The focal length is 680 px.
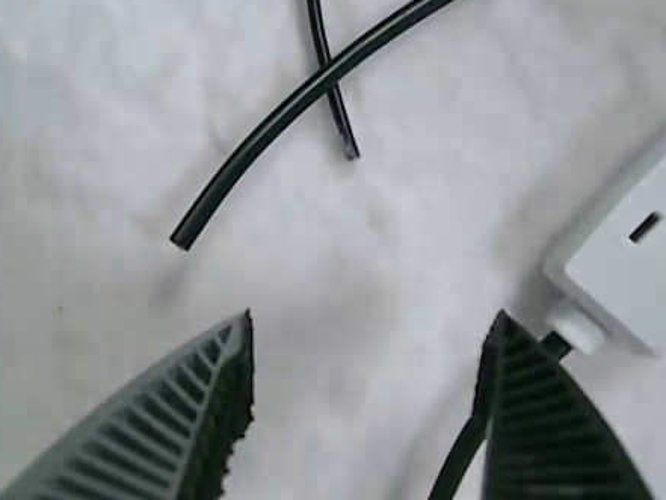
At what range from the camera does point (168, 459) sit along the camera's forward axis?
0.089 meters

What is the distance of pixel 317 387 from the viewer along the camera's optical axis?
160 millimetres

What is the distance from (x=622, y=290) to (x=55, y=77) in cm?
14.5

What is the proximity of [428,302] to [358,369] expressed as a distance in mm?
22

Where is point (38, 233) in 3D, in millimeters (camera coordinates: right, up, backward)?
(-76, 4, -173)

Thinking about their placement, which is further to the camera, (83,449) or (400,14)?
(400,14)

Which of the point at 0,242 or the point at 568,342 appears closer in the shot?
the point at 568,342

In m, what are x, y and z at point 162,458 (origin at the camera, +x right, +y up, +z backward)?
(-0.022, -0.027, -0.089)

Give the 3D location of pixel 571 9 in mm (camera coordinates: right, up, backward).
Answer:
(53, 54, -153)

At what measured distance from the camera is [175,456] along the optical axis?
8.9 centimetres

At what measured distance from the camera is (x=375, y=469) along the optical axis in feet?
0.518

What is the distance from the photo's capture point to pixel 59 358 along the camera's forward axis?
171mm

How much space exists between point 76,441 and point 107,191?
0.303ft

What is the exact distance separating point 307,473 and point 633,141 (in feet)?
0.339

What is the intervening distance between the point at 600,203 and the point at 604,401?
4.2 cm

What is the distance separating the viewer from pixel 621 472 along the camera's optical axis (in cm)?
9.0

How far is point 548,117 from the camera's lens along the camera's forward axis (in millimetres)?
154

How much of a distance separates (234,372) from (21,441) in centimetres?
9.3

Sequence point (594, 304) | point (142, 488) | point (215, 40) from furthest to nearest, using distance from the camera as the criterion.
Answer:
point (215, 40) → point (594, 304) → point (142, 488)

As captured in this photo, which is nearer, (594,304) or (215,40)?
(594,304)

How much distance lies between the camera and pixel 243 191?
0.164 meters

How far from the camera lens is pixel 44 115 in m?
0.173

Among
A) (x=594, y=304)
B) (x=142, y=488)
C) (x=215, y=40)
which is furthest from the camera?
(x=215, y=40)
